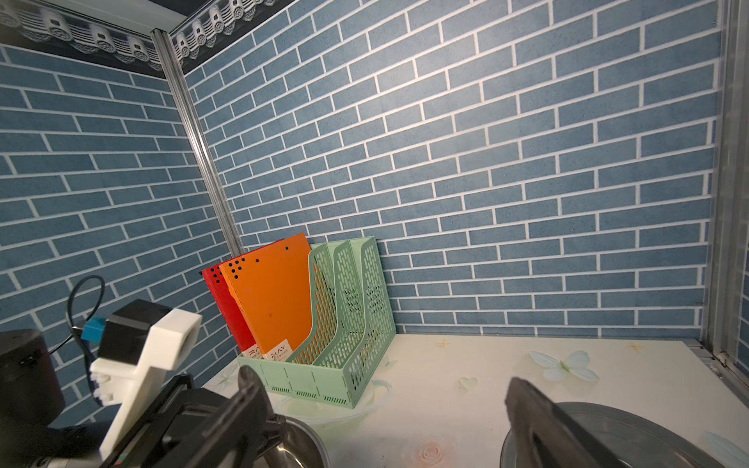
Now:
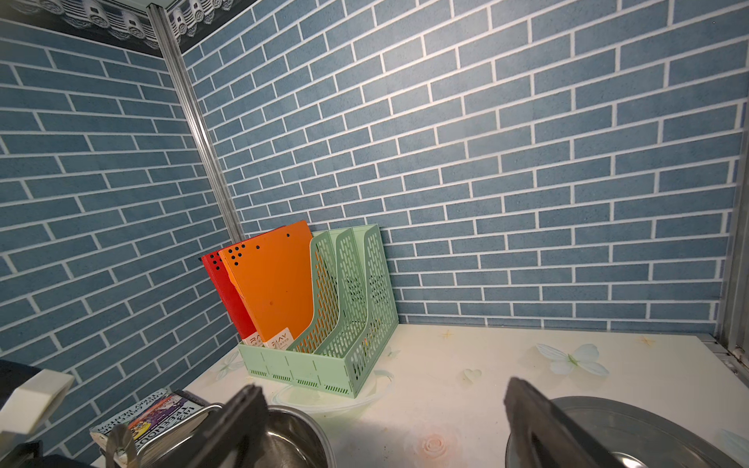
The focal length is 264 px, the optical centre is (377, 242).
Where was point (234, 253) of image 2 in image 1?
[234, 266]
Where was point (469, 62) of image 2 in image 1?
[459, 83]
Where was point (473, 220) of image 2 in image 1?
[466, 232]
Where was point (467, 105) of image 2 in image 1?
[457, 123]
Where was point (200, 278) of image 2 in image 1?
[199, 292]
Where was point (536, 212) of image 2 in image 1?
[526, 223]
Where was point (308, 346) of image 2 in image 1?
[307, 357]
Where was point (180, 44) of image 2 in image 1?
[182, 66]
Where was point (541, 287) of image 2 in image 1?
[533, 295]
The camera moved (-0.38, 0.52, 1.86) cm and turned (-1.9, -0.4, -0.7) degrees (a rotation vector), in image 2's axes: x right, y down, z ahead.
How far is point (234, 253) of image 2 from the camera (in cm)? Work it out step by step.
Same point in image 1: (234, 266)
Lens distortion: small
With the camera's turn undone = (234, 266) rotated by (1.9, 0.4, 0.7) degrees = (236, 255)
Shift in x = 236 − 234 = 2 px, too small to triangulate
Depth ≈ 61.3 cm
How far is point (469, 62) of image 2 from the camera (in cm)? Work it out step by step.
Same point in image 1: (459, 83)
Lens distortion: small, but non-square pixels can throw off triangulation
Depth ≈ 50.8 cm
